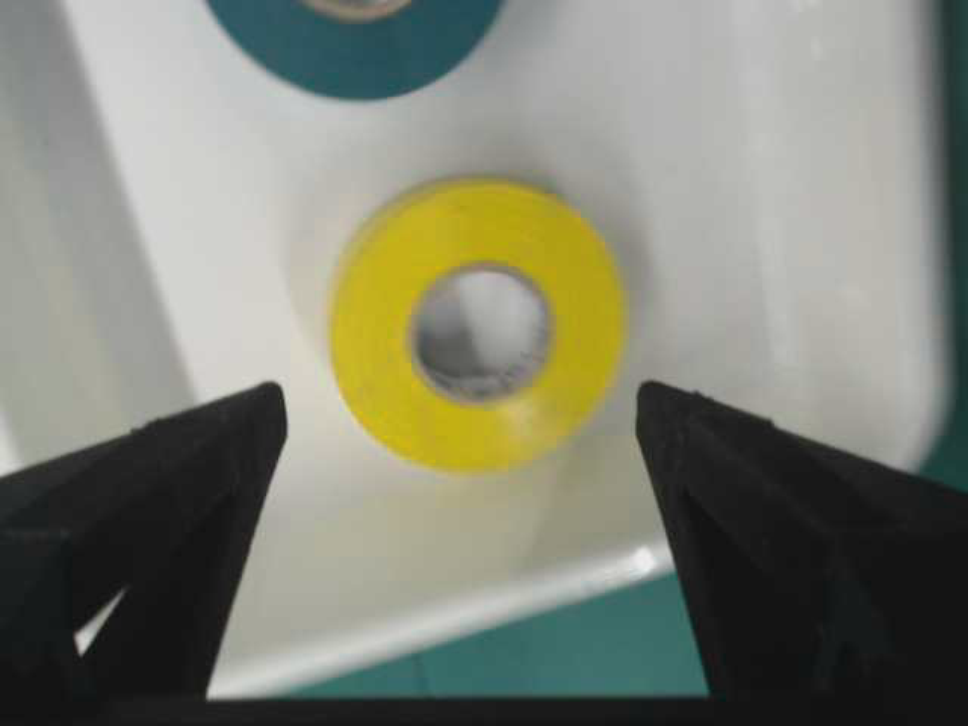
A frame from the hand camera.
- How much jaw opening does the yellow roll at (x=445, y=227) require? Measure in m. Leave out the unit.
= 0.072
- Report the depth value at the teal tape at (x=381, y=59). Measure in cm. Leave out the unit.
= 21.4
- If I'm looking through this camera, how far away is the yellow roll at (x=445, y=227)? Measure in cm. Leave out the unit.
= 22.9
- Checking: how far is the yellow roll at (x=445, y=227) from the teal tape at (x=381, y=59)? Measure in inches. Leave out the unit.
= 1.6
